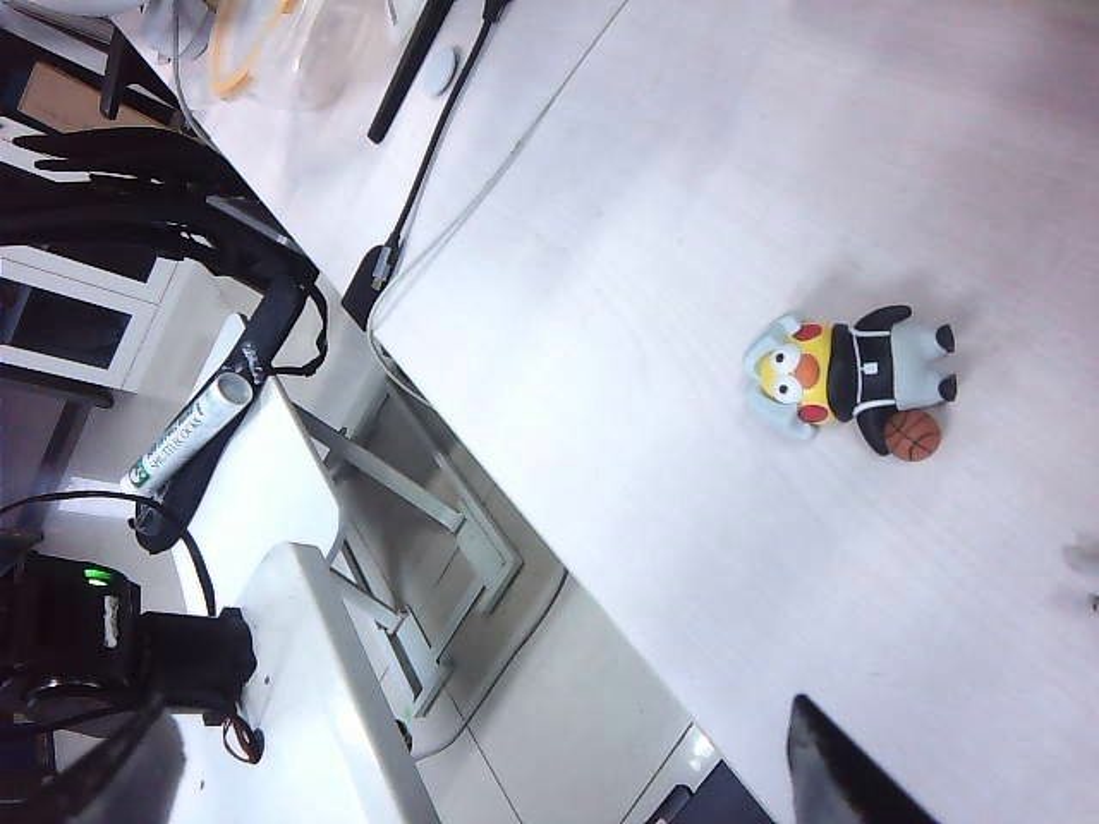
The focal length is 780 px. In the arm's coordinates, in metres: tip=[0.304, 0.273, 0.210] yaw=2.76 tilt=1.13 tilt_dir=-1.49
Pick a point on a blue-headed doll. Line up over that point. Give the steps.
Blue-headed doll: at (845, 371)
Where the gripper would land: (978, 737)
Gap right in the image ≈ -0.009 m
Gap up in the image ≈ 0.101 m
Image right, in the arm's axes = (cos(yaw), sin(yaw)) = (cos(2.76), sin(2.76)) = (-0.928, 0.372)
Image up, in the arm's axes = (-sin(yaw), cos(yaw)) = (-0.372, -0.928)
Move = gap right * image right + gap up * image up = -0.009 * (-0.928, 0.372) + 0.101 * (-0.372, -0.928) = (-0.029, -0.097) m
Target = tip + move = (0.304, 0.273) + (-0.029, -0.097) = (0.275, 0.176) m
Length of the move = sqrt((-0.029)^2 + (-0.097)^2) = 0.101 m
Lined up already (within 0.02 m)? 0.101 >= 0.02, so no
